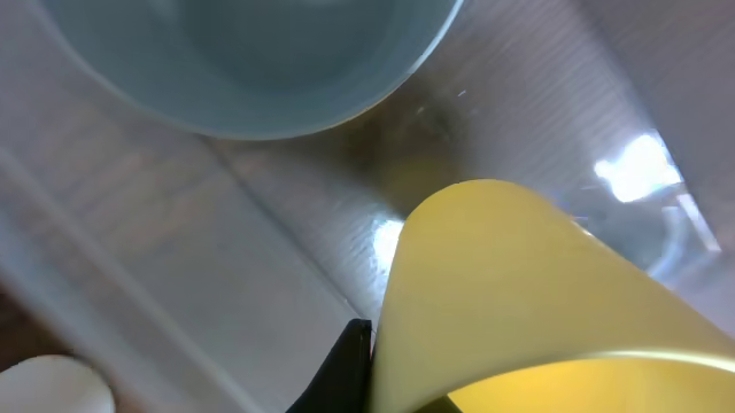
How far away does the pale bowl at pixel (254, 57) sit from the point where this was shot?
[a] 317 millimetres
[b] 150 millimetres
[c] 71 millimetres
b
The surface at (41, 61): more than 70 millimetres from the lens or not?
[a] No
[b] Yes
b
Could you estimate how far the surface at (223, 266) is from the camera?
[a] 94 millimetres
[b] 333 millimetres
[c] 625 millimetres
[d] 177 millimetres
d
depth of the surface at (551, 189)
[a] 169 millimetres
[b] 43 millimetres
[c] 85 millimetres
a
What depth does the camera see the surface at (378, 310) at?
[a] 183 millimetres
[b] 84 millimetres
a
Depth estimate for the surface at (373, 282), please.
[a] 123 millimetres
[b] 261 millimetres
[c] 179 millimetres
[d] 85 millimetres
c
